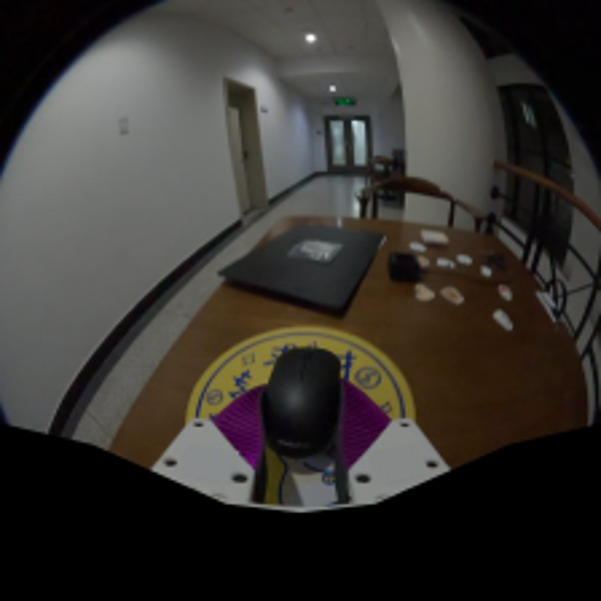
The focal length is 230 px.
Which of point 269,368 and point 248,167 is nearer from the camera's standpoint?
point 269,368

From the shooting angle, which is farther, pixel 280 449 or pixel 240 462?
pixel 280 449

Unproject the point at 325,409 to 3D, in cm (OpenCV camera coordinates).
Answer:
(1.5, 6.4, 12.7)

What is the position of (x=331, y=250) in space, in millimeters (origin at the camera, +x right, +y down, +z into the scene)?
(58, -94, 441)

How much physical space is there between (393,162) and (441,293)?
4464 millimetres

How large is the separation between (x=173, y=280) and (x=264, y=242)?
67.90 inches

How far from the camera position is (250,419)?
0.104m

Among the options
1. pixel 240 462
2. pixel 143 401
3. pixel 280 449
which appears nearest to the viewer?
pixel 240 462

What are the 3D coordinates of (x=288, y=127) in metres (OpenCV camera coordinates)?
(-0.260, -3.580, 3.906)

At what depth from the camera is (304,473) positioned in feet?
0.492

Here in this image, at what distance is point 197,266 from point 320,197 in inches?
113.76

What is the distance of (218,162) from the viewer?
217.5 cm

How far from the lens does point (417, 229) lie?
1.832 feet

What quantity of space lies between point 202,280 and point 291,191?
139.05 inches

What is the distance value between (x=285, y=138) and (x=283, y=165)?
634 mm

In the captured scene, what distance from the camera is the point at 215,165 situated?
7.038ft

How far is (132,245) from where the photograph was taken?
137.1 centimetres

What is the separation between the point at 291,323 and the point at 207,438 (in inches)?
8.90

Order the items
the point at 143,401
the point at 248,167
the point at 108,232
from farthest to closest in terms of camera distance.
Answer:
1. the point at 248,167
2. the point at 108,232
3. the point at 143,401

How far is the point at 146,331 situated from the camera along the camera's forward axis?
4.863 ft

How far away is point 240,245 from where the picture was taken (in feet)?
8.299

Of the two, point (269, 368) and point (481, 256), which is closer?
point (269, 368)

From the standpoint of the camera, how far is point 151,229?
1.530 meters
